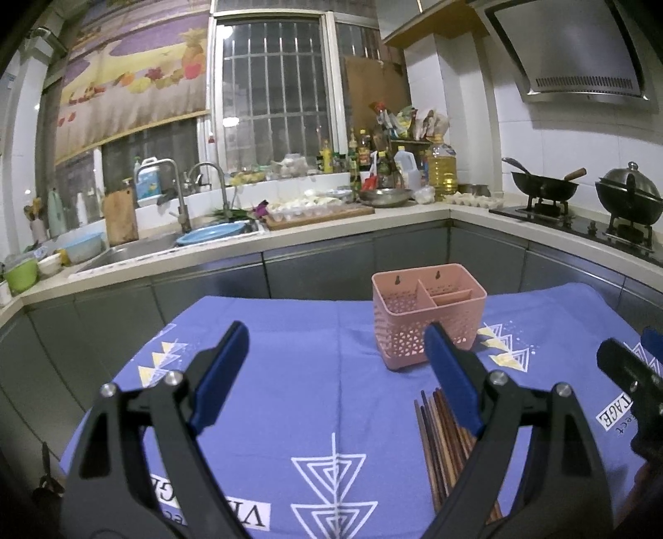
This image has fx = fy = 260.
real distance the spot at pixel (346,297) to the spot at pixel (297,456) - 26.7 inches
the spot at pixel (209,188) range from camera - 45.1 inches
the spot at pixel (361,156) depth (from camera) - 52.9 inches
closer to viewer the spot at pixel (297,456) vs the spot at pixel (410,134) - the spot at pixel (297,456)
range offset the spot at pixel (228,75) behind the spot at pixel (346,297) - 8.1 inches
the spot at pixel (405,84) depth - 53.5 inches
